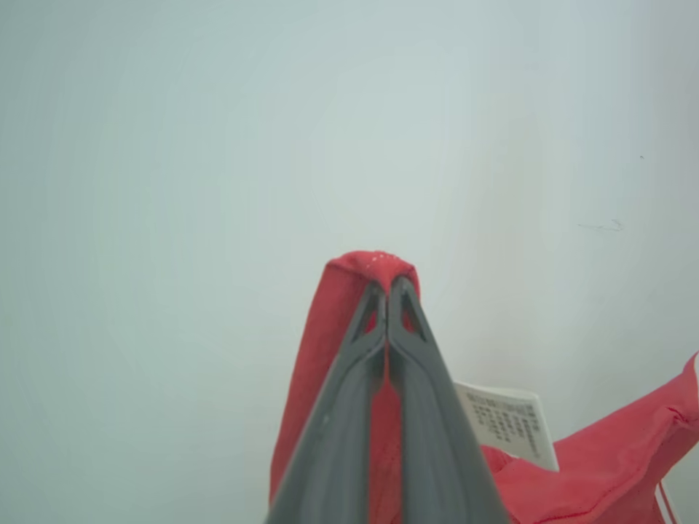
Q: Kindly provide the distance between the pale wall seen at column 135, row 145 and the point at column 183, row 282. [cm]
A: 15.0 cm
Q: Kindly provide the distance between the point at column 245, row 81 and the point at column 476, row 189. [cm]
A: 28.5 cm
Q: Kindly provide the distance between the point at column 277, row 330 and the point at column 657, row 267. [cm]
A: 54.4 cm
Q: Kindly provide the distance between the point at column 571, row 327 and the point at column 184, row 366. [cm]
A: 46.4 cm
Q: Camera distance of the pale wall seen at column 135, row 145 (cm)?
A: 37.9 cm
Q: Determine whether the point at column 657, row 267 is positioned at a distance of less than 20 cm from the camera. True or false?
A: false
